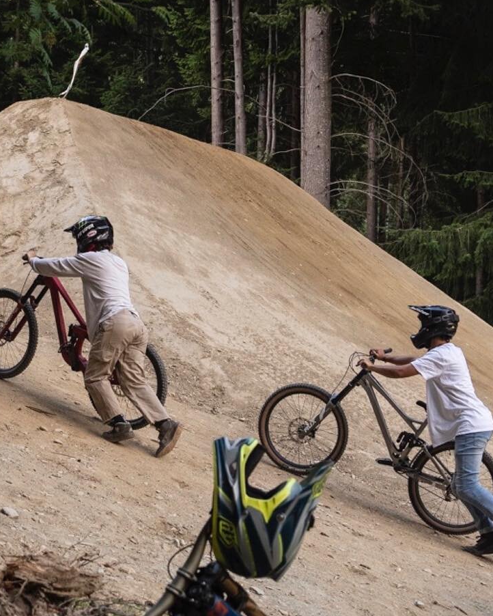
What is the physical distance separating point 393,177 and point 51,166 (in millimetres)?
14042

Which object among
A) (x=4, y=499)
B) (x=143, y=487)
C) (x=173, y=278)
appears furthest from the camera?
(x=173, y=278)

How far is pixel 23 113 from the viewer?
56.7ft

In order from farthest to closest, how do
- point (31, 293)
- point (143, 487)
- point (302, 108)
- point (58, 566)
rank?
point (302, 108) → point (31, 293) → point (143, 487) → point (58, 566)

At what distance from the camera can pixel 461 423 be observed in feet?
31.6

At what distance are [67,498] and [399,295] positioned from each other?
10.9 m

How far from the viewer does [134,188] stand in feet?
52.3

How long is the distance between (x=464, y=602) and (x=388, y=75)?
70.0 feet

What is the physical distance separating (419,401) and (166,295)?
424 centimetres

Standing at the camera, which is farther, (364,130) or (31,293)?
(364,130)

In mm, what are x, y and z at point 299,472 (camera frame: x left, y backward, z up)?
(-514, -10426, -1602)

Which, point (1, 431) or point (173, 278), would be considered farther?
point (173, 278)

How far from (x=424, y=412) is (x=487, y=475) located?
2.36m

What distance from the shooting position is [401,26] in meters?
26.5

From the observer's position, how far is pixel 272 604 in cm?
635

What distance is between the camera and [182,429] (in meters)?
11.1

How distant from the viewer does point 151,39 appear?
35686 millimetres

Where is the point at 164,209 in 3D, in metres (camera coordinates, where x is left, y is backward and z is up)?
(1.20, -15.81, 1.43)

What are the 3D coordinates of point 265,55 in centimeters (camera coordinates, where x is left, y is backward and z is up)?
(-44, -2696, 614)

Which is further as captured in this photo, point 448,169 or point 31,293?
point 448,169

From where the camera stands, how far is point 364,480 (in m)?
11.3

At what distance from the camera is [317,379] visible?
13163 mm

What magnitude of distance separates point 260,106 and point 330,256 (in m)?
15.0
